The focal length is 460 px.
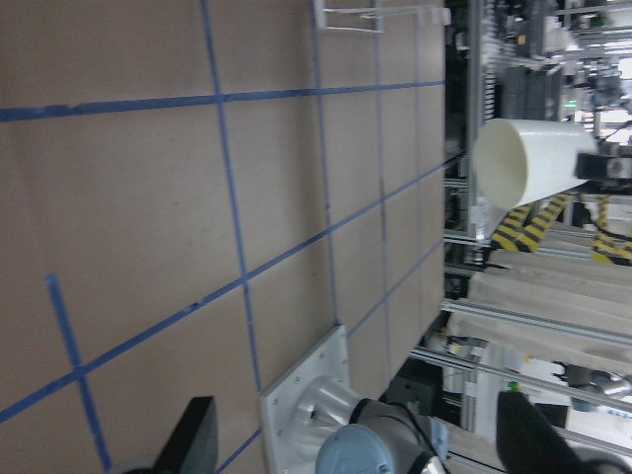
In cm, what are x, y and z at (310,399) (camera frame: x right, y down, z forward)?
(-1.4, 27.8, 79.2)

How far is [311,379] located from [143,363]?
37.3 cm

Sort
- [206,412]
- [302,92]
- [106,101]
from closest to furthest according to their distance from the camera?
[206,412] → [106,101] → [302,92]

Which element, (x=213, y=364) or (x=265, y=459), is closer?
(x=213, y=364)

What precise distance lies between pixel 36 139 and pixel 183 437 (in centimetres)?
35.6

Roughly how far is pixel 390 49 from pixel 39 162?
76.8 centimetres

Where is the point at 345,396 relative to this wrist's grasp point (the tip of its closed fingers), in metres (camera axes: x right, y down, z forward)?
(0.033, 0.215, 0.632)

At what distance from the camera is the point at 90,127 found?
420 millimetres

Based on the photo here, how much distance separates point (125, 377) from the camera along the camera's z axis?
486mm

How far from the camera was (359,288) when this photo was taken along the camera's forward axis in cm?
97.1

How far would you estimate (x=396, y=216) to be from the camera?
3.627 feet

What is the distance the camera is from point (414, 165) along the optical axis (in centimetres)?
116.5

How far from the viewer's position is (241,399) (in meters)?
0.67

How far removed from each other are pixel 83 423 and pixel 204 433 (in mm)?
396

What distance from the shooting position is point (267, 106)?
2.080ft

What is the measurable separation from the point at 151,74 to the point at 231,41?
0.13 meters

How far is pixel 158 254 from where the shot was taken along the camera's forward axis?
1.656 ft

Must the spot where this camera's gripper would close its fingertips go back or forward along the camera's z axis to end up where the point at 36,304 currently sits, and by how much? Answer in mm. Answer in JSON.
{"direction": "forward", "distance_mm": 236}

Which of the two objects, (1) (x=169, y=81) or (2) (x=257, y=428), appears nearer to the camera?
(1) (x=169, y=81)

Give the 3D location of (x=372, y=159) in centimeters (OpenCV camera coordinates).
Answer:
(11.2, -16.5, 95.1)

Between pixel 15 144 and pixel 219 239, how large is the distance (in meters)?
0.26

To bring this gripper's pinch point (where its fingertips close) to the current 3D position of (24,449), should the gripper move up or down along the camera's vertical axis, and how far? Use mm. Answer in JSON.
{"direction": "down", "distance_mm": 129}

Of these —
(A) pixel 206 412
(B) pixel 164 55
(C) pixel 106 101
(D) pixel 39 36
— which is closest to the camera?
(A) pixel 206 412

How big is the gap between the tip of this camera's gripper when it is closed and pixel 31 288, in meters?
0.35

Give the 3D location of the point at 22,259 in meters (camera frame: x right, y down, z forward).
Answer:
(-0.248, 0.017, 0.382)

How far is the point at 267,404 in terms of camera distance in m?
0.70
